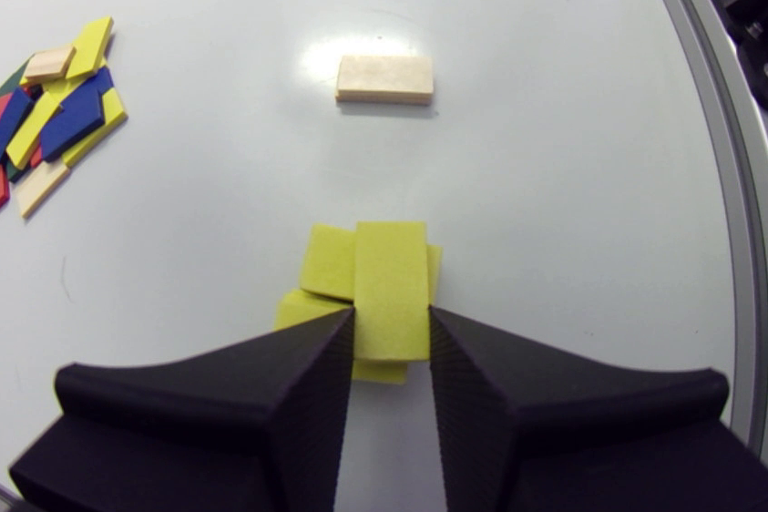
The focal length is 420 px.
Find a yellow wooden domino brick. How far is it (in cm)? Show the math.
Pixel: (389, 240)
Opposite edges: (392, 222), (392, 360)
Apparent span = 360 - 222 = 138 px
Actual span ~ 4.7 cm
Depth = focal length * actual span / apparent span = 420 * 4.7 / 138 = 14.3 cm
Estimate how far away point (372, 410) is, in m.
0.13
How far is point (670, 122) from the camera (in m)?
0.17
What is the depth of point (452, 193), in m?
0.16
